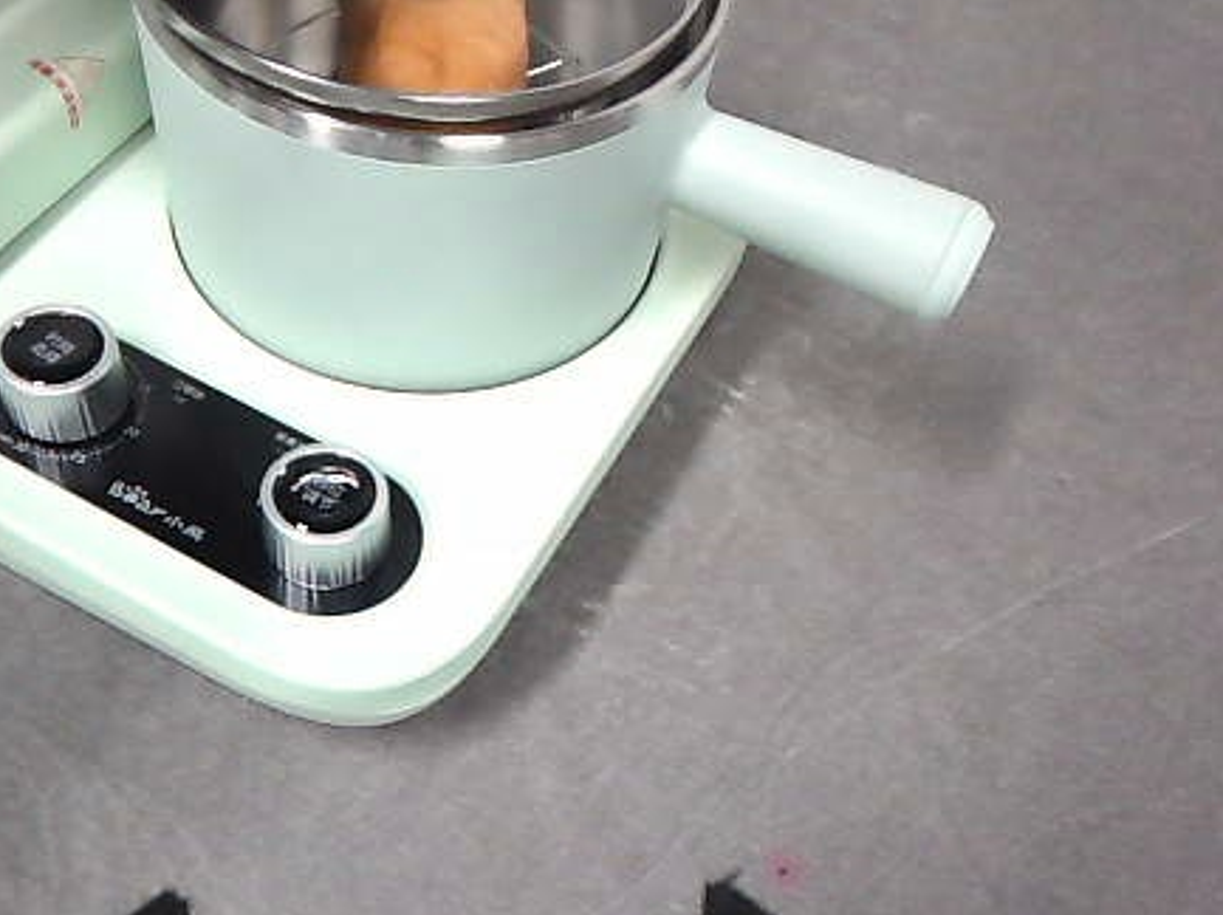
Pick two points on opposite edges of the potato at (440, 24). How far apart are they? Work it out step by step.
Physical size ≈ 4.8 cm
Edges: (343, 24), (526, 24)
Size in pixels = 526 - 343 = 183 px
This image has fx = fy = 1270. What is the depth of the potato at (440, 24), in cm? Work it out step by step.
Distance = focal length * physical size / size in pixels = 1270 * 4.8 / 183 = 33.3 cm
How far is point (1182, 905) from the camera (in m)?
0.361
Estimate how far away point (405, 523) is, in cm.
34.0
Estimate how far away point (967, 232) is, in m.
0.319
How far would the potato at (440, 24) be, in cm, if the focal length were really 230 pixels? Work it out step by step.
Distance = focal length * physical size / size in pixels = 230 * 4.8 / 183 = 6.0 cm
